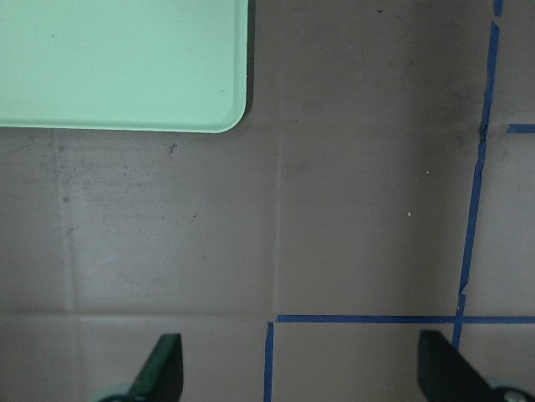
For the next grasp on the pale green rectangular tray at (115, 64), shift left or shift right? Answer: left
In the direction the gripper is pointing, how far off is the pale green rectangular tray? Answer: 27.1 centimeters
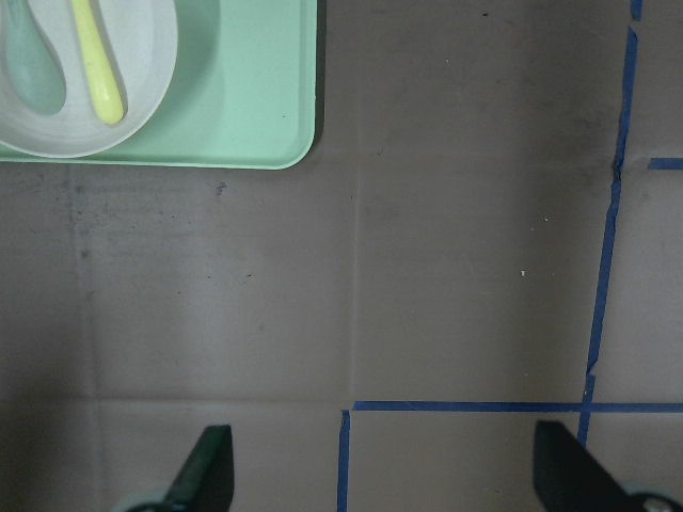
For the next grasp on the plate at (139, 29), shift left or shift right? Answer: left
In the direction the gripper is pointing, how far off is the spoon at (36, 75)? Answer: 26.9 centimeters
